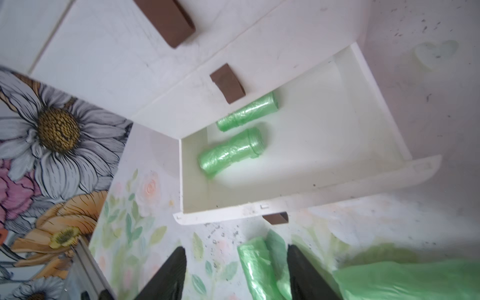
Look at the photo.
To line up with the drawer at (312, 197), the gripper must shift right.
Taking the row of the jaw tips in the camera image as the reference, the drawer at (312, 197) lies above it.
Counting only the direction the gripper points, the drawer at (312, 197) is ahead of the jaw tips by 5.8 cm.
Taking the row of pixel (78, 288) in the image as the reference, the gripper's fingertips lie above it.
